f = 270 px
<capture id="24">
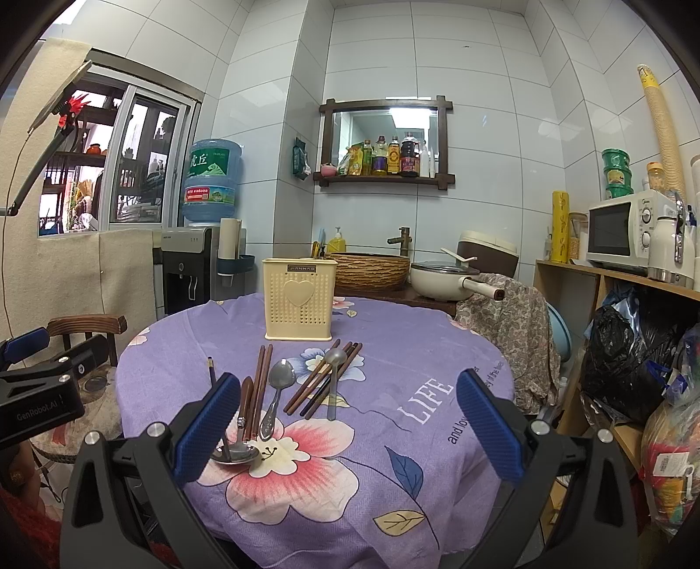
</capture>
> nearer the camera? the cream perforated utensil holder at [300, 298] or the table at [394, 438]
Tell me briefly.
The table, I think.
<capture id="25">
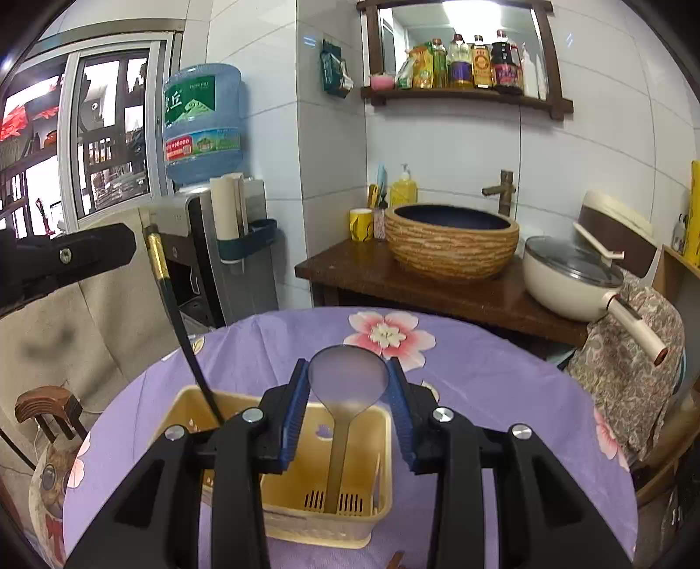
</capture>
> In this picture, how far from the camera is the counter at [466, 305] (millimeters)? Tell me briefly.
About 539 millimeters from the camera.
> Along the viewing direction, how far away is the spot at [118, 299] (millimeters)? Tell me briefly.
672 millimeters, roughly.
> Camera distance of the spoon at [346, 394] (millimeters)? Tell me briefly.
Depth: 115 millimeters.
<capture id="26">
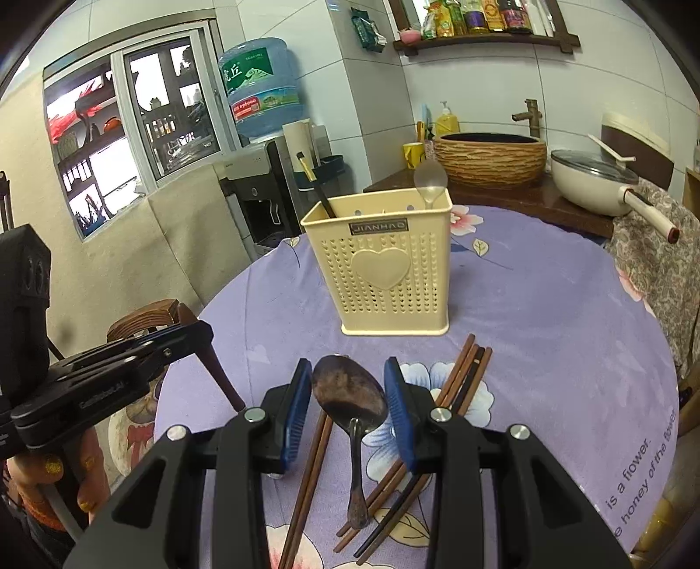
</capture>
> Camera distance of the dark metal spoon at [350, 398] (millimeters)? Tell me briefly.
Approximately 110 millimeters.
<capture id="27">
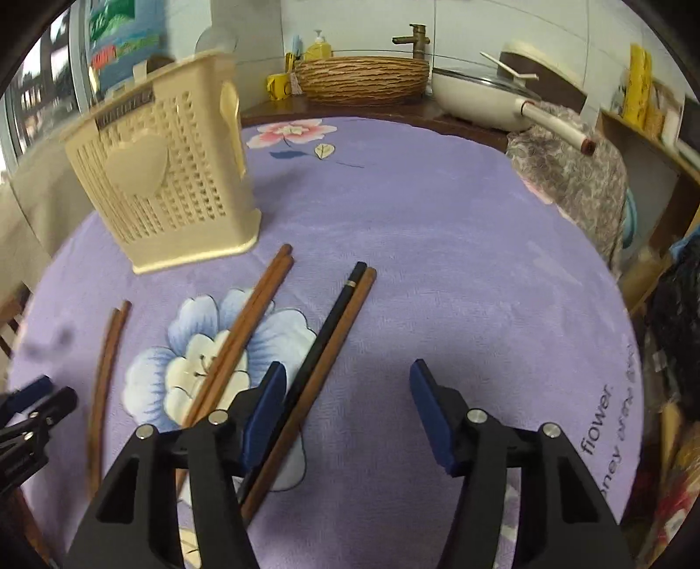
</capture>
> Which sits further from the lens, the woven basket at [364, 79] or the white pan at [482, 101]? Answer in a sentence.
The woven basket is further away.
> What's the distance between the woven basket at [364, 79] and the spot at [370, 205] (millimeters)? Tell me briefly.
Just about 483 millimeters.
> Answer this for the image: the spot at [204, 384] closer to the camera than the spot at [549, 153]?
Yes
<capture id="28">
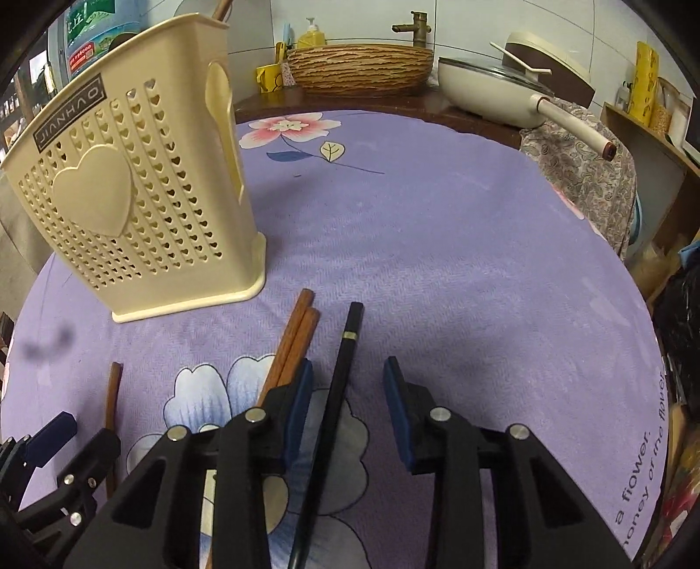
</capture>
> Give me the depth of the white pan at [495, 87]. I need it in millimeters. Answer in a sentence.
The depth is 336 millimeters.
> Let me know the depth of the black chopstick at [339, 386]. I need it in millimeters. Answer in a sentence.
I'd say 119 millimeters.
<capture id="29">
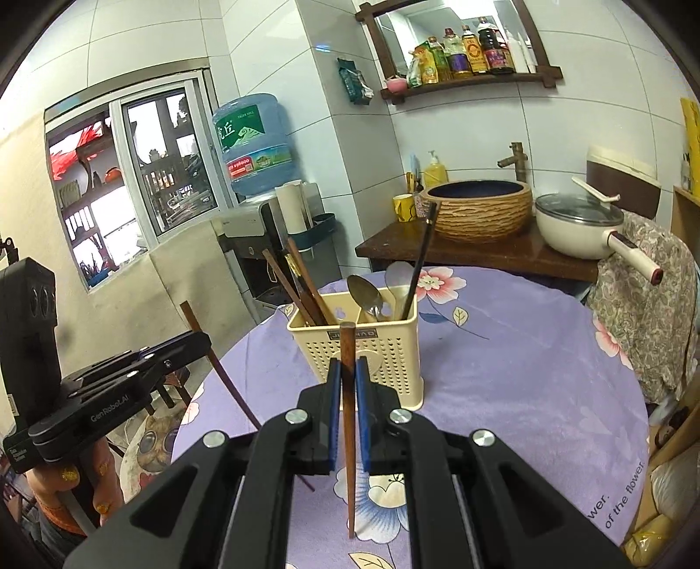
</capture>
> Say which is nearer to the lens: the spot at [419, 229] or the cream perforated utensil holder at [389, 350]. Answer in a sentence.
It's the cream perforated utensil holder at [389, 350].
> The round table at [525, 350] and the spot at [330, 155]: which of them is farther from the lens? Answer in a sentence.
The farther one is the spot at [330, 155].
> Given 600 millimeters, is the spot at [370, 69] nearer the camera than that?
No
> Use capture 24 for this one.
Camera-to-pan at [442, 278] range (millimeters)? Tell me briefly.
Approximately 906 millimeters.
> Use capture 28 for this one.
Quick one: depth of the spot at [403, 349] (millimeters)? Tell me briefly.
131 millimeters, roughly.
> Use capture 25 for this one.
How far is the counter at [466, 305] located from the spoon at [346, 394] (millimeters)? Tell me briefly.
Roughly 494 millimeters in a straight line.
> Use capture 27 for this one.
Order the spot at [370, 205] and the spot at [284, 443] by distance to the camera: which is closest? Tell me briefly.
Closer: the spot at [284, 443]
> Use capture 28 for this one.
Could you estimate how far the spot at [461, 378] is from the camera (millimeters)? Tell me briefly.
Looks like 118 millimeters.
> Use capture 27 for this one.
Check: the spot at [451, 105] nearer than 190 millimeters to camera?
No
